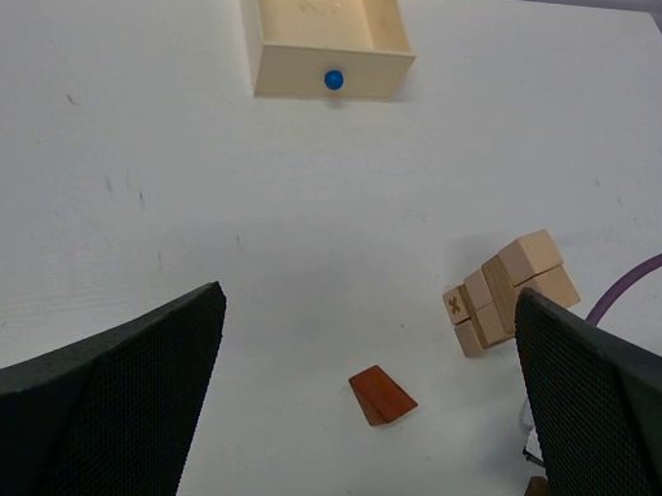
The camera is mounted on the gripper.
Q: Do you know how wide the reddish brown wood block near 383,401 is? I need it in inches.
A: 1.4 in
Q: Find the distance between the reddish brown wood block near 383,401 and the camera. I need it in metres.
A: 0.398 m
